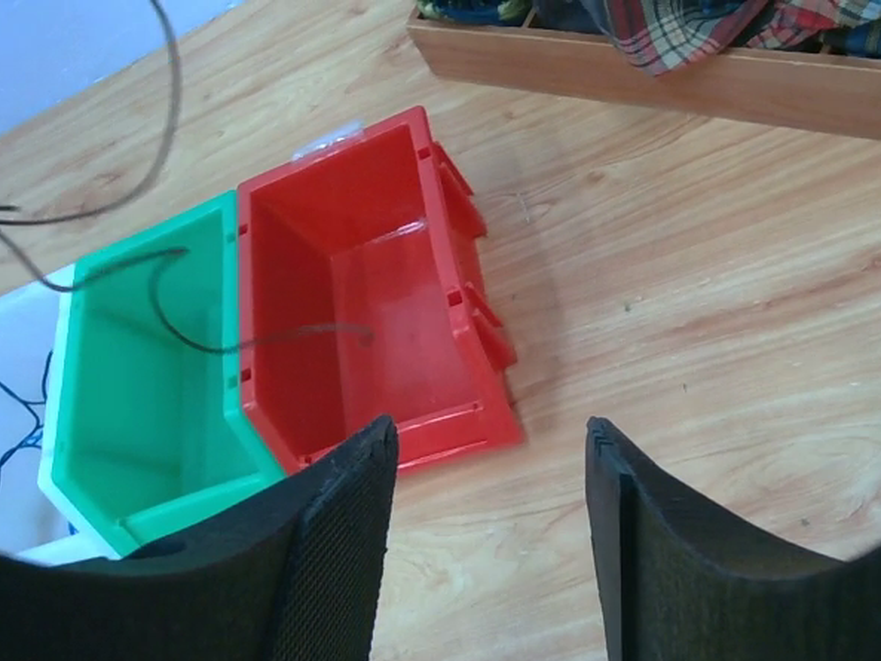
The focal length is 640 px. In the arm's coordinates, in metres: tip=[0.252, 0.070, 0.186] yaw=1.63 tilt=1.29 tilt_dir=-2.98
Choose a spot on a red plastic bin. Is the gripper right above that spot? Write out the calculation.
Red plastic bin: at (360, 216)
Going straight down, the gripper lands at: (634, 534)
Error right in the image ≈ -0.150 m
Error up in the image ≈ 0.192 m
Image right, in the arm's axes = (cos(yaw), sin(yaw)) = (cos(1.63), sin(1.63)) = (-0.059, 0.998)
Image up, in the arm's axes = (-sin(yaw), cos(yaw)) = (-0.998, -0.059)
Move = error right * image right + error up * image up = -0.150 * (-0.059, 0.998) + 0.192 * (-0.998, -0.059) = (-0.183, -0.161) m
New position = tip + move = (0.252, 0.070) + (-0.183, -0.161) = (0.069, -0.091) m
Length of the move = sqrt((-0.183)^2 + (-0.161)^2) = 0.244 m
Lined up (within 0.02 m)? 0.244 >= 0.02, so no
